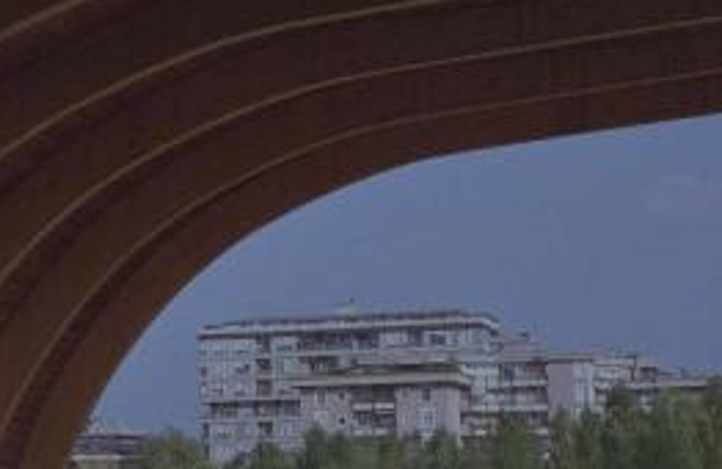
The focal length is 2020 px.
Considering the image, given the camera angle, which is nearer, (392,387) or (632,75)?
(632,75)

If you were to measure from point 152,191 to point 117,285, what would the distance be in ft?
9.09

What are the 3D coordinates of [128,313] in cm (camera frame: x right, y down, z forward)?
(-292, 99, 2529)

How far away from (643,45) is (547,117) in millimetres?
2438

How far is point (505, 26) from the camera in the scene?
19171mm

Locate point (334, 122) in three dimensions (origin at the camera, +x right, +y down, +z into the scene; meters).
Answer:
(-0.28, -1.18, 21.48)

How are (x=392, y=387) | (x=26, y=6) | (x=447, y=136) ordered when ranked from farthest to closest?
(x=392, y=387) > (x=447, y=136) > (x=26, y=6)

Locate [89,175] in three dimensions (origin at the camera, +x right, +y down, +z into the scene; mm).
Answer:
(-2790, -608, 20671)

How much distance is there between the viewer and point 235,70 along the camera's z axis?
64.5ft

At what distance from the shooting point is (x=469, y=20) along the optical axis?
19.3m

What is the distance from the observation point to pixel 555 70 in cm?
2076

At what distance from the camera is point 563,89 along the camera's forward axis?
68.0 feet

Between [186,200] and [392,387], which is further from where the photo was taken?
[392,387]

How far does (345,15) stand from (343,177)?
6778 mm

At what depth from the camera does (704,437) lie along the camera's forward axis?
33.7m

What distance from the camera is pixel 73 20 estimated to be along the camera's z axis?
17888 mm

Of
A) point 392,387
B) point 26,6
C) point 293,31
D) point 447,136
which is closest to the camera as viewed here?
point 26,6

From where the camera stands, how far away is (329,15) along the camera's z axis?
17477 millimetres

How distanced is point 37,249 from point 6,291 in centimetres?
62

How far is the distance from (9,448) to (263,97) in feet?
24.8

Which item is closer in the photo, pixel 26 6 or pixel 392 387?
pixel 26 6

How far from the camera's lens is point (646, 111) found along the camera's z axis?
22.1m

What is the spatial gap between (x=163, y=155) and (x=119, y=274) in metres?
2.96
